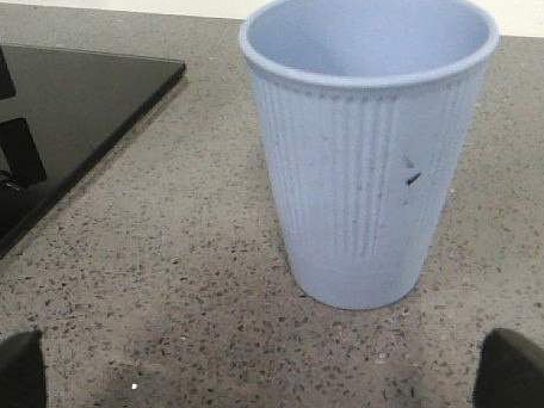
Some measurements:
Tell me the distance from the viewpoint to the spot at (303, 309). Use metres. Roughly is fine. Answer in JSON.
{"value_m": 0.24}
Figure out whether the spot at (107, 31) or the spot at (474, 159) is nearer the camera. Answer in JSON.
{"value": "spot at (474, 159)"}
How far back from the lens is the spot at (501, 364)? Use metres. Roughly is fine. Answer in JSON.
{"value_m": 0.10}
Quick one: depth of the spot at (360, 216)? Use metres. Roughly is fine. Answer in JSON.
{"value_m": 0.19}
